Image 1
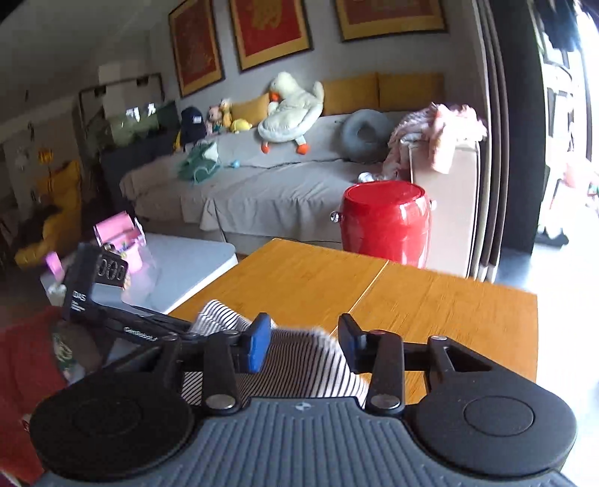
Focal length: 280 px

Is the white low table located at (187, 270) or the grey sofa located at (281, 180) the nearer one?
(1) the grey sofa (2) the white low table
(2)
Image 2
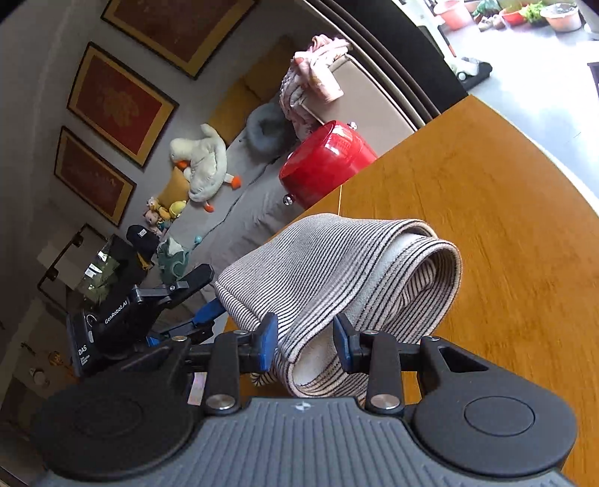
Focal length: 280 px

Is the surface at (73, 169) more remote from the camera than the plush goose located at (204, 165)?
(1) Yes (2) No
(1)
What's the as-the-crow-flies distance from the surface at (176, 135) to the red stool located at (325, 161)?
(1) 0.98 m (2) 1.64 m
(2)
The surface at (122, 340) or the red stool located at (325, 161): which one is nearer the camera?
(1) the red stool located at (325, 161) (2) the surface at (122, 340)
(2)
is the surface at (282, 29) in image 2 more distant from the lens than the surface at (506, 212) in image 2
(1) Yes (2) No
(1)
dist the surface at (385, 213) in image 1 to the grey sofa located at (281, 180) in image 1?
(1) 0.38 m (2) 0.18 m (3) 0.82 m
(3)
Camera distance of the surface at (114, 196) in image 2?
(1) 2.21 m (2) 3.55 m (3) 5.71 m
(1)
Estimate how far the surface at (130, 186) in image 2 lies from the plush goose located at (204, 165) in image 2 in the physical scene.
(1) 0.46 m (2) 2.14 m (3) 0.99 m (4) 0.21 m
(3)
